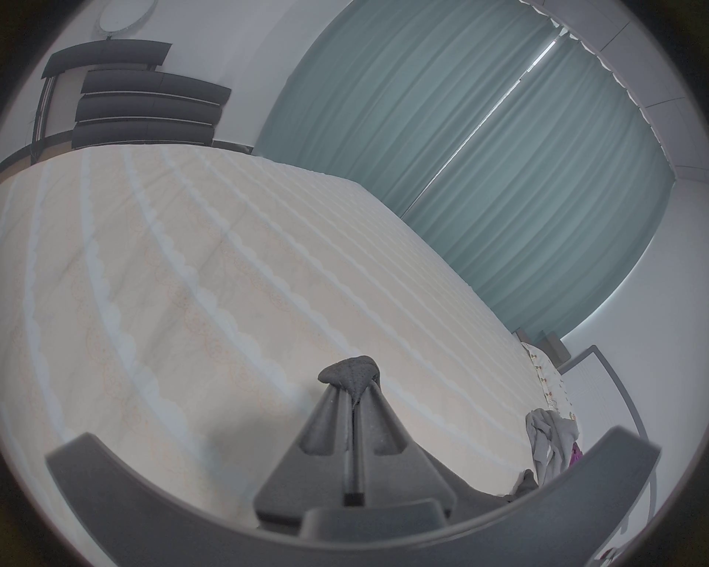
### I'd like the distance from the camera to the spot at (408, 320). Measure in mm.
315 mm

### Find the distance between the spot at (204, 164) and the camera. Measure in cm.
26.8 cm

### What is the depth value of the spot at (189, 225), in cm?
17.2 cm

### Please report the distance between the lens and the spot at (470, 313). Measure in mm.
613 mm

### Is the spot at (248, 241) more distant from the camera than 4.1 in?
Yes

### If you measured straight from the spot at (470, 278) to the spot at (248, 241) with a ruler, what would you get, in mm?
1456 mm

